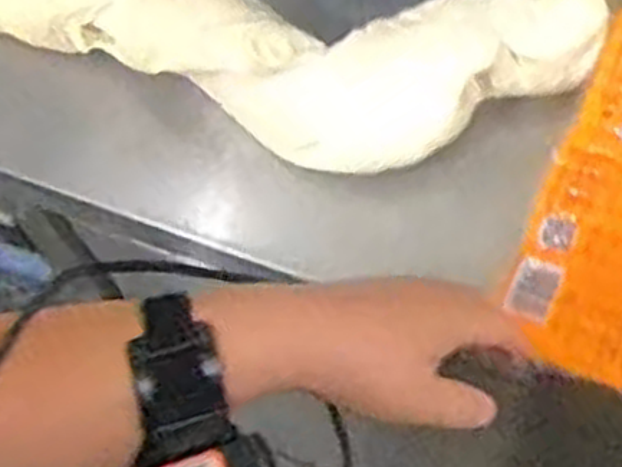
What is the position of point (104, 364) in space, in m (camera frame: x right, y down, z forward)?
(-0.085, 0.053, 0.462)

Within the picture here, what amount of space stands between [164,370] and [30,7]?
1.410 feet

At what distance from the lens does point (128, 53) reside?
0.76 metres

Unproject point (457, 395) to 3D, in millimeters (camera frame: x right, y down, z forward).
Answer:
(72, 79, 523)

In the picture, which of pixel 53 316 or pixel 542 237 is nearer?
pixel 53 316

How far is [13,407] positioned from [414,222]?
44.4 cm

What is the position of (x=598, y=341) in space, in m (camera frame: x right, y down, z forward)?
(0.170, 0.064, 0.618)

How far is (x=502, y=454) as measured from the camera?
1354mm

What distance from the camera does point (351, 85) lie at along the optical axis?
70.4cm

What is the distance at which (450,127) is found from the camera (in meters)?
0.71

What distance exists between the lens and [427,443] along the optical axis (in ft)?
4.46

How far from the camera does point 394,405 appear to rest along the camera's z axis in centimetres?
51.1

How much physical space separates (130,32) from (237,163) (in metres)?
0.13

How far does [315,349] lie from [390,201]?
0.35 meters

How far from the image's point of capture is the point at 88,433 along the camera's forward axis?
1.528 feet

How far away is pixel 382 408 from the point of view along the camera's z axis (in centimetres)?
51.1

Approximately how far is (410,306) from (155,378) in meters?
0.12

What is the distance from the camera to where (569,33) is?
27.77 inches

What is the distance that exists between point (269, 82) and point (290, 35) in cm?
3.6
